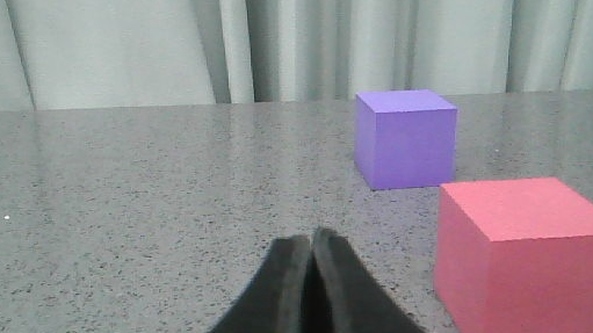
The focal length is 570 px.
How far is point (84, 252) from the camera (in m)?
0.334
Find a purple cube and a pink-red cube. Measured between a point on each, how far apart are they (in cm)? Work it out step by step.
Purple cube: pixel (404, 138), depth ≈ 40.4 cm
Pink-red cube: pixel (530, 269), depth ≈ 23.0 cm
Offset in the image plane ≈ 5.8 cm
Depth offset = 40.4 - 23.0 = 17.4 cm
Total distance = √(offset in the image plane² + depth offset²) = √(5.8² + 17.4²) = 18.3 cm
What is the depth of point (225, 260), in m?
0.324
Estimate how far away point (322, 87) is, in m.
0.693
